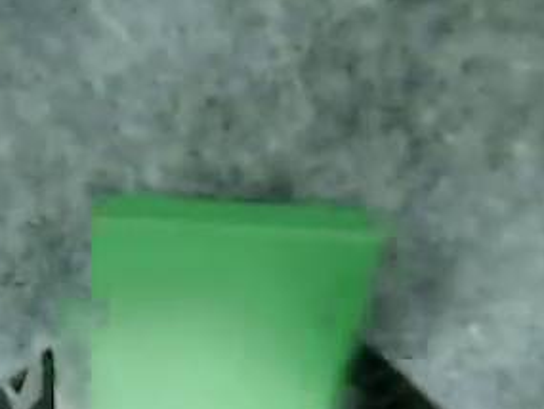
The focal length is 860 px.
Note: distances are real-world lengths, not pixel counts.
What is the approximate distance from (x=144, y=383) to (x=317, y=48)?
4.9 centimetres

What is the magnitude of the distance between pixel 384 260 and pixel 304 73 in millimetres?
28

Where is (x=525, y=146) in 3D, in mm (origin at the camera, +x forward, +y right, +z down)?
(116, 32, -7)

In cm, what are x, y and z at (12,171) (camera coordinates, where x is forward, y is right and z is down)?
(10.8, -3.3, -0.4)

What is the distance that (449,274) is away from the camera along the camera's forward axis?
122mm

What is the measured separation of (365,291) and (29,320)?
45mm

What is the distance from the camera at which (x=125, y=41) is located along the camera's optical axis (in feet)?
0.342

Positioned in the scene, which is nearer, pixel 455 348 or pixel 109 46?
pixel 109 46

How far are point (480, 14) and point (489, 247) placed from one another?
31mm

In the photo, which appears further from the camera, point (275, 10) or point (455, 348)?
point (455, 348)

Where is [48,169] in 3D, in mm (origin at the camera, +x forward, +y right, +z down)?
(108, -28, -5)

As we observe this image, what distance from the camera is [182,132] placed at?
0.358ft

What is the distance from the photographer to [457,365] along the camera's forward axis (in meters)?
0.127

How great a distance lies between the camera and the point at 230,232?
10.7 cm

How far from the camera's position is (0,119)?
105 millimetres

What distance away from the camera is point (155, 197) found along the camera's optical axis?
111mm

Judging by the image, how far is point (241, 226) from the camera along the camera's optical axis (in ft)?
0.351

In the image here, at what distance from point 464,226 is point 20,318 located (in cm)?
6.1

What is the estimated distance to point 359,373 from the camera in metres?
0.115
